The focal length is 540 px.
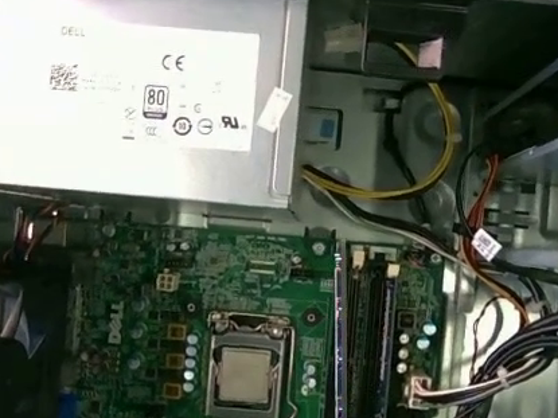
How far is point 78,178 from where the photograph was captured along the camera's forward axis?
19.8 cm

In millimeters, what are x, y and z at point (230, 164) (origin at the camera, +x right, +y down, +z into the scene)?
(-17, -16, 194)

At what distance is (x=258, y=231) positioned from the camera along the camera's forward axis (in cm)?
33.7

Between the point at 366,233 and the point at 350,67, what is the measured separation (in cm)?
10.4

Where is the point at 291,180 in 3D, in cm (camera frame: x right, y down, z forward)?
(0.5, -1.0, 19.3)

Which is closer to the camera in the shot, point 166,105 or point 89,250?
point 166,105

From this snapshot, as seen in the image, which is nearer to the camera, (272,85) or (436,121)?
(272,85)

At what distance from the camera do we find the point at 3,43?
7.96 inches

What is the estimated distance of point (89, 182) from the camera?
0.648ft

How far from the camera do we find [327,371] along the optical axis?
324 millimetres

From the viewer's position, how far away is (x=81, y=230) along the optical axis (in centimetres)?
33.7

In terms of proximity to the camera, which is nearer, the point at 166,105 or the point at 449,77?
the point at 166,105

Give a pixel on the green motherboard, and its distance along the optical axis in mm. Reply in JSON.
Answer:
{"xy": [120, 273], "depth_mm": 337}

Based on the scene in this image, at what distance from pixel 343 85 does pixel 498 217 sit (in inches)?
5.09

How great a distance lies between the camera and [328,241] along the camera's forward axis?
331 mm

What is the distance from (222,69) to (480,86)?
19.8 centimetres

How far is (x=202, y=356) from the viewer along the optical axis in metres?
0.33

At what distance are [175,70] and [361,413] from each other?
22.7 cm
